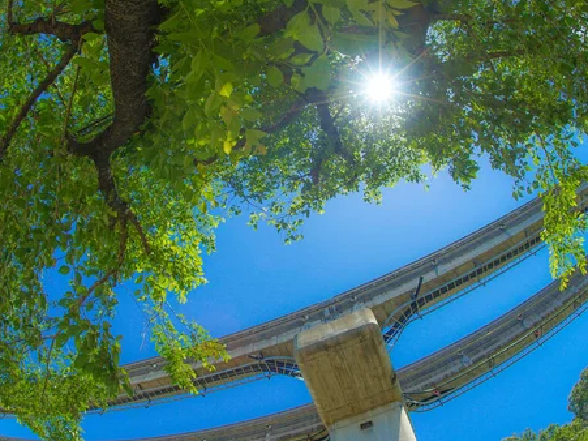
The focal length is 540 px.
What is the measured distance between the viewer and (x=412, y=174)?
1353 centimetres

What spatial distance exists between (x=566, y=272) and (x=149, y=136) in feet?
16.8

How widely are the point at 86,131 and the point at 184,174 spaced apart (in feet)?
6.61

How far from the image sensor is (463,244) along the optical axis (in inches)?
709

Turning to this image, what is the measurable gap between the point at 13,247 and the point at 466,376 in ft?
55.8

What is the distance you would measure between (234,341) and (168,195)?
1075cm

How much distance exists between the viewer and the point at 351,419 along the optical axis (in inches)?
389

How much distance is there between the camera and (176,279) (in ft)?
24.6

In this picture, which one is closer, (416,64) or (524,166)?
(416,64)

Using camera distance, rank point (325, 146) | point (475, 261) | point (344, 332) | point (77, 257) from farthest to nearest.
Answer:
point (475, 261) > point (325, 146) > point (344, 332) > point (77, 257)

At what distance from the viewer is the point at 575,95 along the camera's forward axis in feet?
16.5

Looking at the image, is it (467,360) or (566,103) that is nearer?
(566,103)

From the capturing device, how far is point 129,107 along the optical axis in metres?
4.74

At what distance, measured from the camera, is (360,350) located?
30.7 feet

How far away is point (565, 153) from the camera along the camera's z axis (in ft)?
22.4

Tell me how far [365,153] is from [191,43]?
10451 millimetres

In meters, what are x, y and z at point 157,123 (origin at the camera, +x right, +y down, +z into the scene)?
(-1.19, -0.84, 4.63)

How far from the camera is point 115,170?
19.5 feet

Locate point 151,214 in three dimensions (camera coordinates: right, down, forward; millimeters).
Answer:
(-2075, -85, 7804)

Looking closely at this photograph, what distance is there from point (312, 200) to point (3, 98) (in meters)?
8.01

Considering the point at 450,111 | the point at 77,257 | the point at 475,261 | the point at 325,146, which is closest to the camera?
the point at 77,257

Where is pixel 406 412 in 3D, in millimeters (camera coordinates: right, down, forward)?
(2075, 3559, 9919)

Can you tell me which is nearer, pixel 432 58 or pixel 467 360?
pixel 432 58
